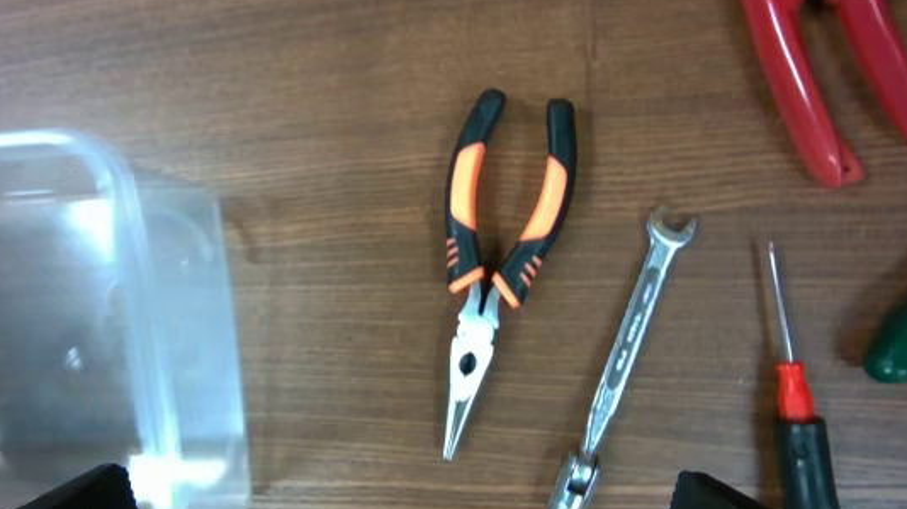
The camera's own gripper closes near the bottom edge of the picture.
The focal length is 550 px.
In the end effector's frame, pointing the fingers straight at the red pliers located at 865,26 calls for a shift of 183 mm to the right and 78 mm up.
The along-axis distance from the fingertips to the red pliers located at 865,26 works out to 170 mm.
